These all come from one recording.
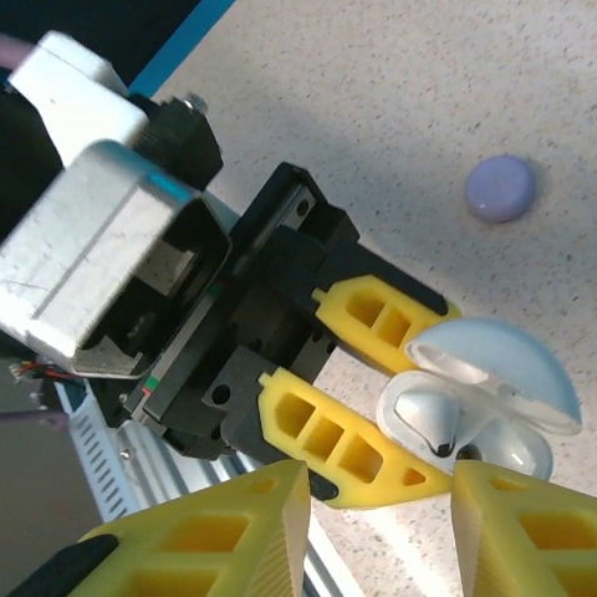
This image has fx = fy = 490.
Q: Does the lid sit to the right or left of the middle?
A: right
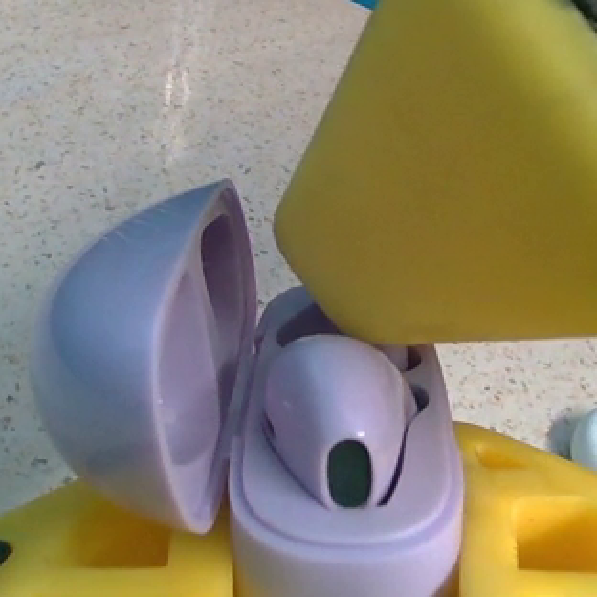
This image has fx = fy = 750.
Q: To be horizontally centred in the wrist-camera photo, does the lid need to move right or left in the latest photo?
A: right
